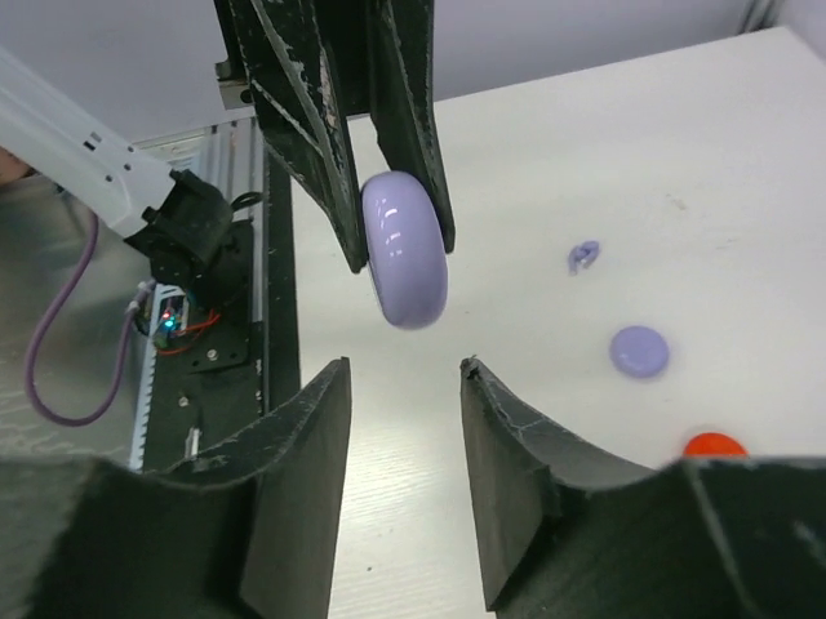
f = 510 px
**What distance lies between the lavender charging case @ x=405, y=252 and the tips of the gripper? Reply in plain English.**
Close to 4 cm.

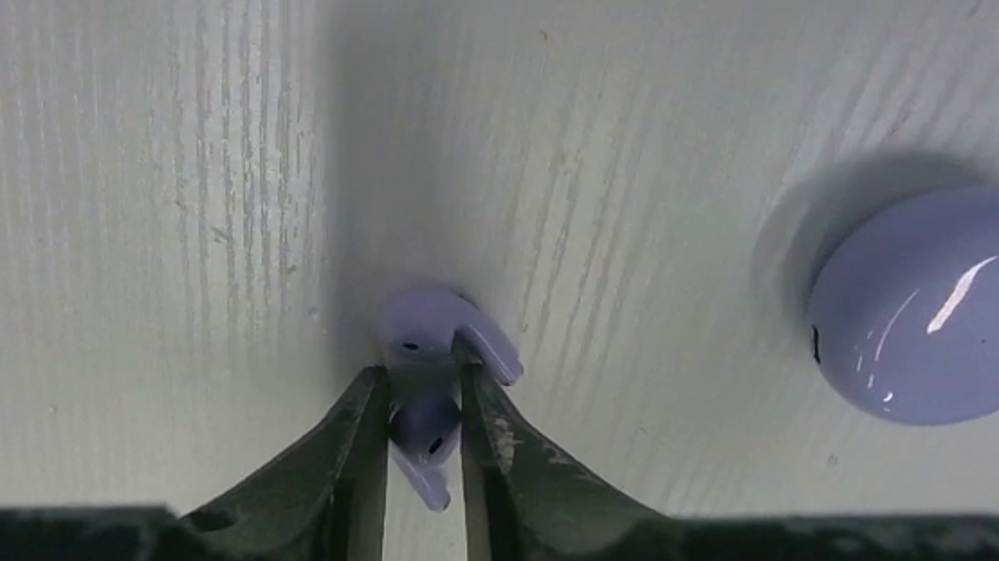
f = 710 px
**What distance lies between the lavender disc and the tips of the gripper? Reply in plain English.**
Close to 9 cm.

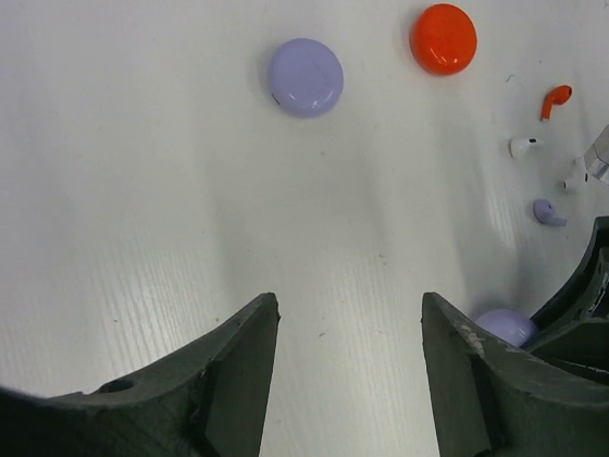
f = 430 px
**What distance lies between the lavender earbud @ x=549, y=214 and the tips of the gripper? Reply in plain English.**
Close to 25 cm.

